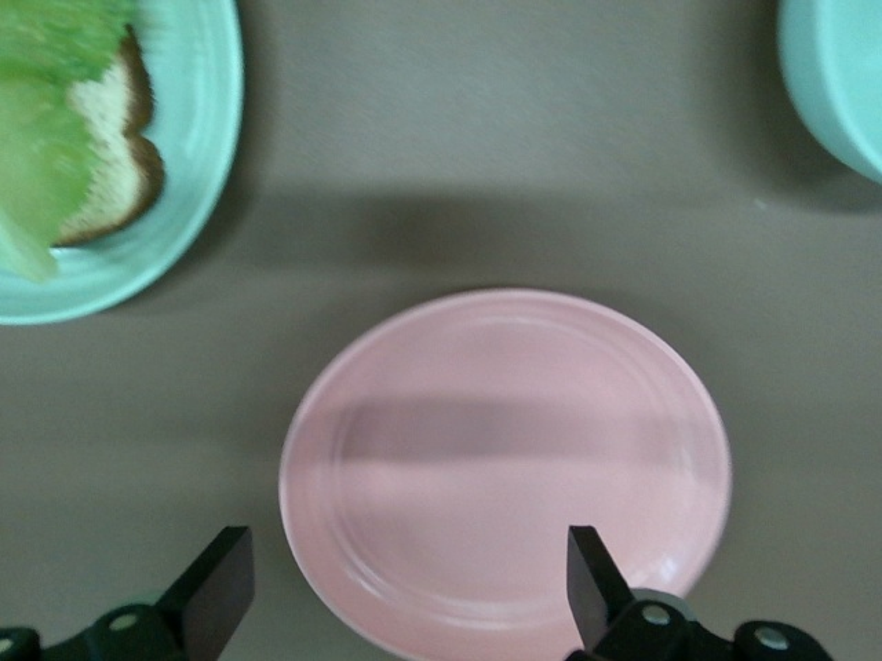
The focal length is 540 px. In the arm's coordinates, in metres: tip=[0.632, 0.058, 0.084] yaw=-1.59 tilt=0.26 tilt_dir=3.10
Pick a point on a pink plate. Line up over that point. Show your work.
Pink plate: at (494, 419)
Going straight down, the gripper lands at: (422, 408)
Offset right in the picture ≈ 0.032 m
Offset up in the picture ≈ -0.006 m
Picture right, in the arm's axes = (cos(yaw), sin(yaw)) = (cos(-1.59), sin(-1.59)) = (-0.019, -1.000)
Picture up, in the arm's axes = (-sin(yaw), cos(yaw)) = (1.000, -0.019)
Move = offset right × picture right + offset up × picture up = 0.032 × (-0.019, -1.000) + (-0.006) × (1.000, -0.019) = (-0.007, -0.032) m
New position = tip + move = (0.632, 0.058) + (-0.007, -0.032) = (0.625, 0.026) m
Distance to move = √((-0.007)² + (-0.032)²) = 0.033 m
Already lined up (within 0.02 m)? 0.033 ≥ 0.02, so no
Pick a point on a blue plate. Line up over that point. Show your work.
Blue plate: at (190, 37)
Going straight down, the gripper lands at: (422, 408)
Offset right in the picture ≈ -0.080 m
Offset up in the picture ≈ 0.153 m
Picture right, in the arm's axes = (cos(yaw), sin(yaw)) = (cos(-1.59), sin(-1.59)) = (-0.019, -1.000)
Picture up, in the arm's axes = (-sin(yaw), cos(yaw)) = (1.000, -0.019)
Move = offset right × picture right + offset up × picture up = -0.080 × (-0.019, -1.000) + 0.153 × (1.000, -0.019) = (0.155, 0.077) m
New position = tip + move = (0.632, 0.058) + (0.155, 0.077) = (0.787, 0.135) m
Distance to move = √(0.155² + 0.077²) = 0.173 m
Already lined up (within 0.02 m)? 0.173 ≥ 0.02, so no
